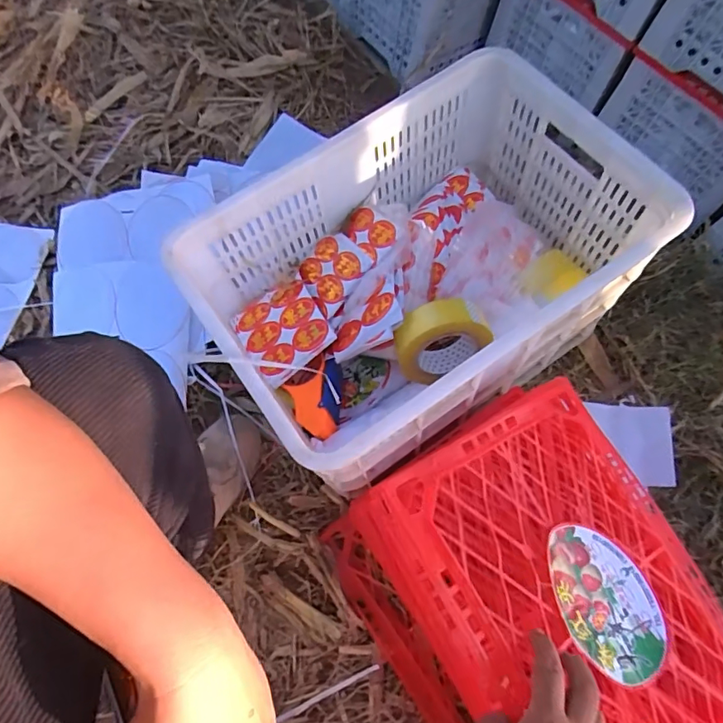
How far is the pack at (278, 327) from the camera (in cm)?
74.8
